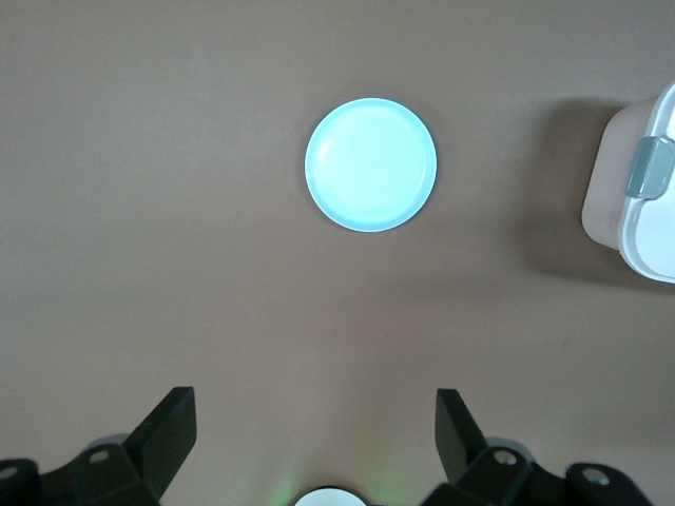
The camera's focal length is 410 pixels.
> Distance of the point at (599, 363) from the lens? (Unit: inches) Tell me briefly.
Estimated at 25.5 inches.
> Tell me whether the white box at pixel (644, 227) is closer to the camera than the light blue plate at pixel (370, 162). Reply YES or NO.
YES
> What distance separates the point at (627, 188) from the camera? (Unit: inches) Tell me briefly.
Roughly 17.8 inches from the viewpoint.
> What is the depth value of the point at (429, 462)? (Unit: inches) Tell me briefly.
About 27.4 inches.
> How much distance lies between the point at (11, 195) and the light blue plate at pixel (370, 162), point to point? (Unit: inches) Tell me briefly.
It comes to 21.6 inches.
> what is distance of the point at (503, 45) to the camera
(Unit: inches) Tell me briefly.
21.9 inches or so.
